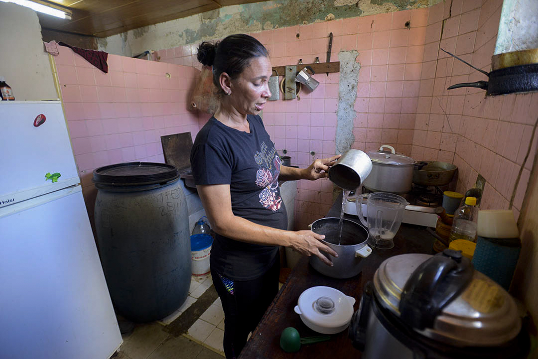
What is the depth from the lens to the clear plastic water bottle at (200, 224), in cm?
246.5
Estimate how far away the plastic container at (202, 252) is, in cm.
225.0
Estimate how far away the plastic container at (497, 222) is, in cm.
59.8
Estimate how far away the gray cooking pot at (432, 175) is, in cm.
147.1
